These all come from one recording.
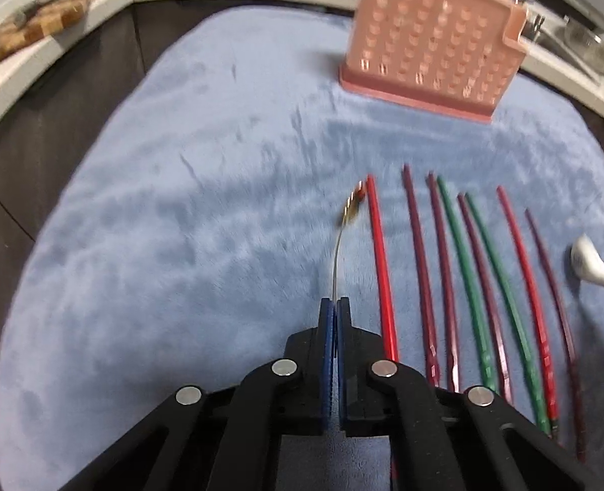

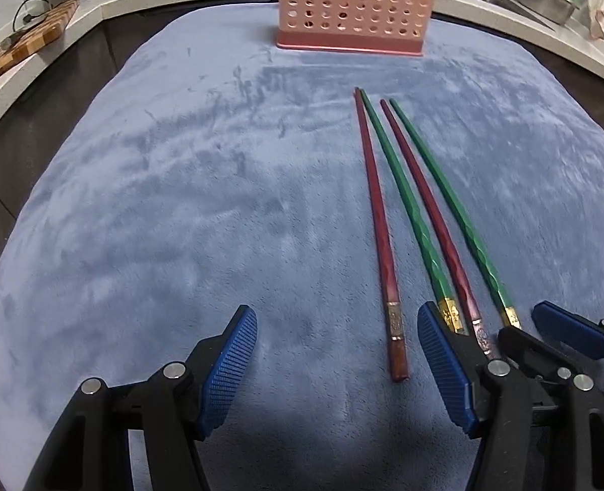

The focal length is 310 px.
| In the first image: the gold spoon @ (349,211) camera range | 0.207 m |
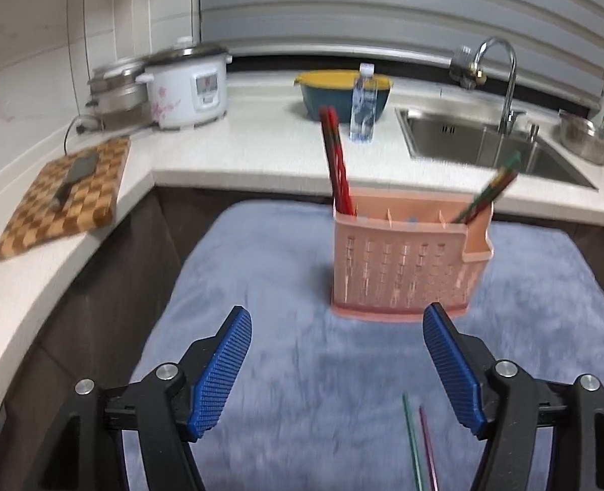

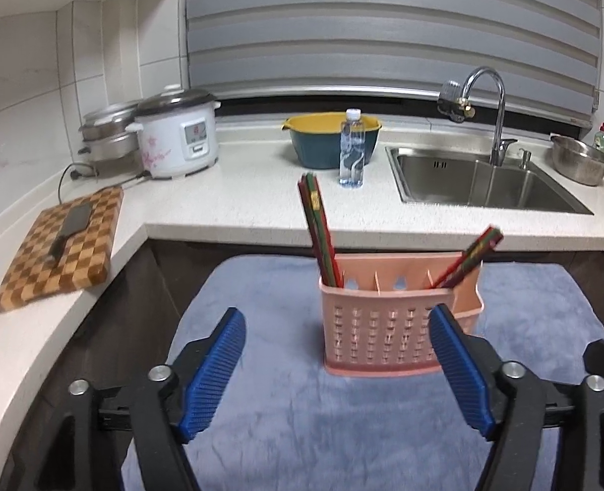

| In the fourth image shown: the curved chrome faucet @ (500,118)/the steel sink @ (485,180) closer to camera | The curved chrome faucet |
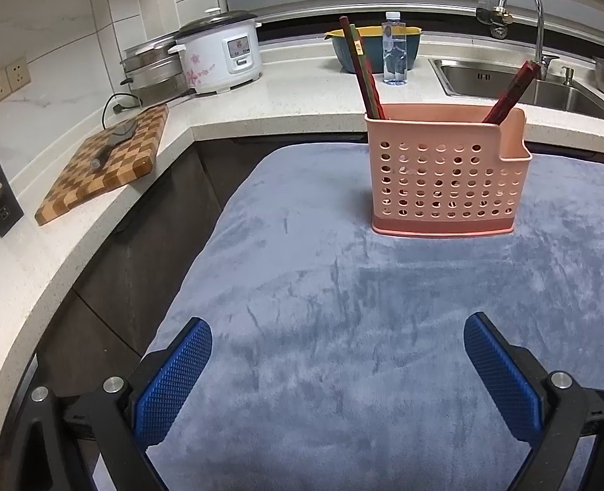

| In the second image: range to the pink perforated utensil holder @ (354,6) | 0.266 m |
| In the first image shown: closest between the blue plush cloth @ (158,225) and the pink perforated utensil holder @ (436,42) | The blue plush cloth |
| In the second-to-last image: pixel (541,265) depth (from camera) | 0.497 m |
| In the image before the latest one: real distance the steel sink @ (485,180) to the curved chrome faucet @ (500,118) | 0.229 m |
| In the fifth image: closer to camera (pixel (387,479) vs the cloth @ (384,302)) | Pixel (387,479) |
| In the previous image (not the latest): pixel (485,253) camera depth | 0.250 m |
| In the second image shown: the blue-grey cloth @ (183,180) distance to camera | 0.195 m |
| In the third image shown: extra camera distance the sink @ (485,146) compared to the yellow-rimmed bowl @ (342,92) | 0.207 m |
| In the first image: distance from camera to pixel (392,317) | 0.172 m |
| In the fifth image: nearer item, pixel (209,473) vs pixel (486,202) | Pixel (209,473) |
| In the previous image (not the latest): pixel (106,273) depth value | 0.469 m |
